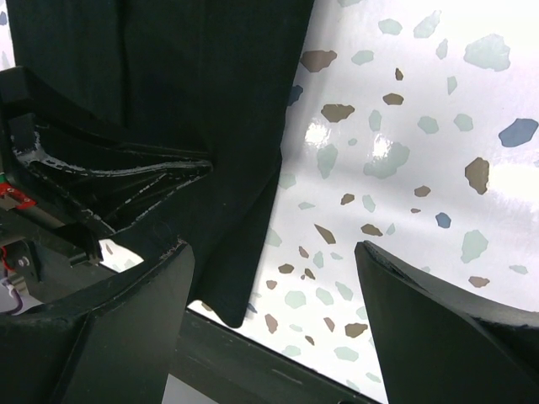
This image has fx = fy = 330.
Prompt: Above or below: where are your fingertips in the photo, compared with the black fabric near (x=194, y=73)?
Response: Below.

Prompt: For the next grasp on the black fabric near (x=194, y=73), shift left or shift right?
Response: Left.

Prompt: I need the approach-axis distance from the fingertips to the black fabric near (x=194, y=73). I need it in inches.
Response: About 5.0 inches.

